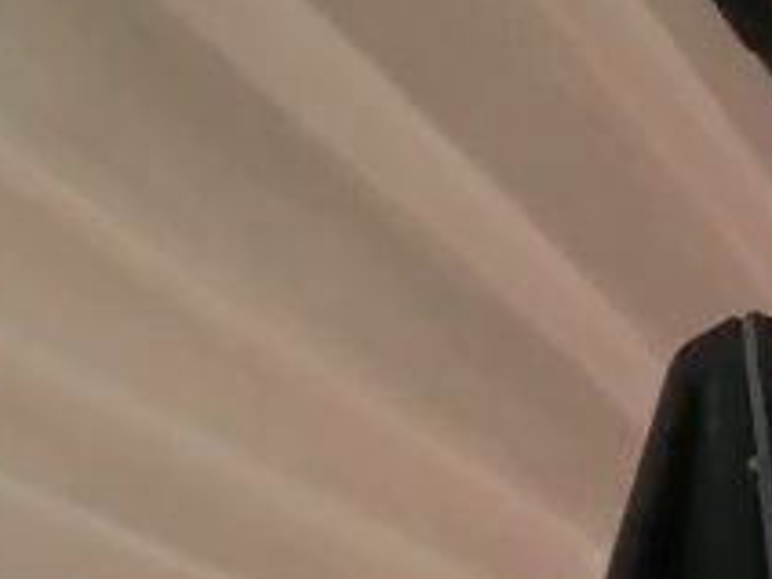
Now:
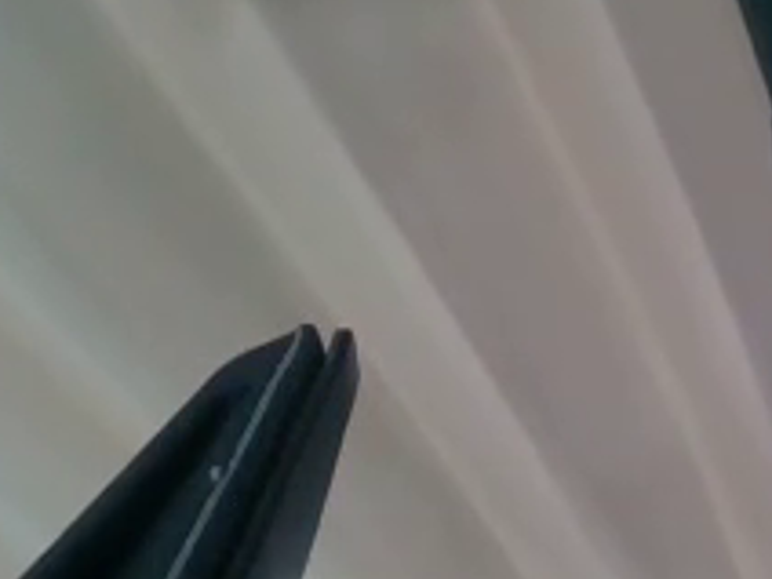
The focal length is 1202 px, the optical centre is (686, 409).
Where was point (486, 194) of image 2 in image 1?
[477, 43]
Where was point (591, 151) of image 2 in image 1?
out of view
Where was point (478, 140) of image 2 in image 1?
out of view
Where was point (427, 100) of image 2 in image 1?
out of view
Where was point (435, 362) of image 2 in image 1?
[476, 212]
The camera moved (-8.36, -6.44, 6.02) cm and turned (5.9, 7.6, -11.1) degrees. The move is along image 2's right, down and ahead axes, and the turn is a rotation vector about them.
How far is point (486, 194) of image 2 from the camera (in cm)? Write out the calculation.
Same point in image 1: (477, 43)
Lens distortion: small
Corrected for the turn = (477, 43) rotated by (-5.9, -7.6, 11.1) degrees = (381, 117)
Disparity in x = 381 - 486 = -105 px
Pixels from centre = 381 - 686 = -305 px
Depth = (focal length * move right - pixels from centre * move ahead) / disparity = (1202 * (-8.36) - (-305) * 6.02) / (-105) = (-10048.72 - (-1836.1)) / (-105) = -8212.62 / (-105) = 78.2 cm
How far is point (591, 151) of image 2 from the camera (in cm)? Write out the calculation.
Same point in image 1: out of view, so can't triangulate
Estimated depth ~ 75.5 cm
